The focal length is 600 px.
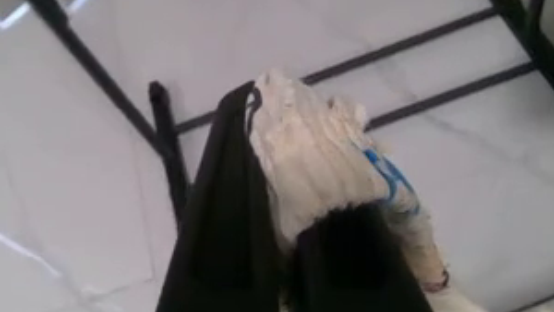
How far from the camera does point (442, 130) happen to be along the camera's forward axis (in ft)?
3.654

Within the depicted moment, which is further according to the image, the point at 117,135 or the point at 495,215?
the point at 117,135

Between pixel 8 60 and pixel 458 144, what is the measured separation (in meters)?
1.065

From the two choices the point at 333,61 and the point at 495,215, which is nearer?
the point at 495,215

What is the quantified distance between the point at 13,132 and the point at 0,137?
33 millimetres

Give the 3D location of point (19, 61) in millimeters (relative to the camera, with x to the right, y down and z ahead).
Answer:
(-637, -232, 1413)

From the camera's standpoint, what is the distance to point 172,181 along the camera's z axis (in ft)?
3.715

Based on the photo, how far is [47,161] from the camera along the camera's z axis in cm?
126.0

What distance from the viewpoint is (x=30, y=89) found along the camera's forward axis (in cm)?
136.6

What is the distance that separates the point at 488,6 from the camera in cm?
120.7

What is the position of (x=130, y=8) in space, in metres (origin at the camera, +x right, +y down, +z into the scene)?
(-0.360, -0.362, 1.422)

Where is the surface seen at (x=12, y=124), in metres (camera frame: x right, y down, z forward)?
(-0.612, -0.071, 1.327)

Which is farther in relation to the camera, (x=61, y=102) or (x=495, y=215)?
(x=61, y=102)

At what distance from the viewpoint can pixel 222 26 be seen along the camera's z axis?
1.335m

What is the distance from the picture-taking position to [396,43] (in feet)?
3.974

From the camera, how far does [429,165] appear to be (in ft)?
3.571

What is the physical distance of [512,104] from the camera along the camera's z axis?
3.634 feet

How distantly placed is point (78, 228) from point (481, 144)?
771 millimetres

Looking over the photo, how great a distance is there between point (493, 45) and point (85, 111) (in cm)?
85.3

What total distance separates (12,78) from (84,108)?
242 mm

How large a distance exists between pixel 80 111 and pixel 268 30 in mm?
457
